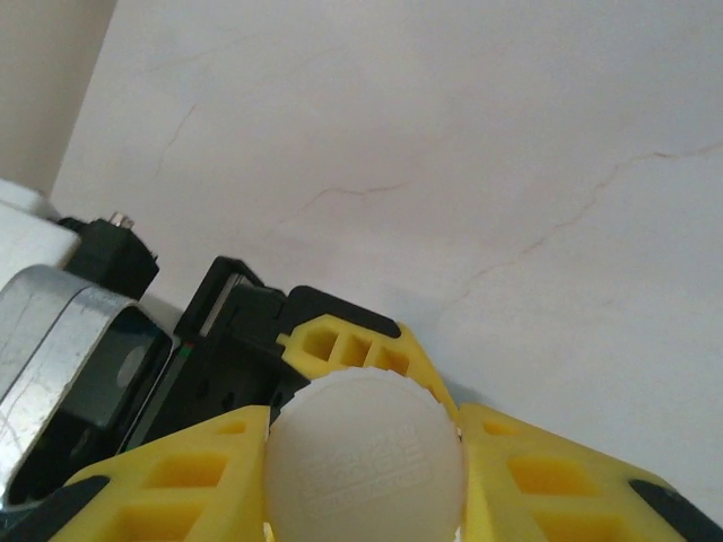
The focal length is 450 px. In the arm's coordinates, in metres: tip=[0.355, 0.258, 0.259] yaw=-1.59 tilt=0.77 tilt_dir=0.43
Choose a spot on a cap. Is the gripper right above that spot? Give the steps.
Cap: at (367, 463)
Going straight down, the gripper lands at: (365, 429)
Gap right in the image ≈ 0.006 m
Gap up in the image ≈ -0.004 m
Image right, in the arm's axes = (cos(yaw), sin(yaw)) = (cos(-1.59), sin(-1.59)) = (-0.019, -1.000)
Image up, in the arm's axes = (-sin(yaw), cos(yaw)) = (1.000, -0.019)
Move = gap right × image right + gap up × image up = 0.006 × (-0.019, -1.000) + (-0.004) × (1.000, -0.019) = (-0.004, -0.006) m
New position = tip + move = (0.355, 0.258) + (-0.004, -0.006) = (0.351, 0.252) m
Length of the move = √((-0.004)² + (-0.006)²) = 0.007 m
Lined up (within 0.02 m)? 0.007 < 0.02, so yes
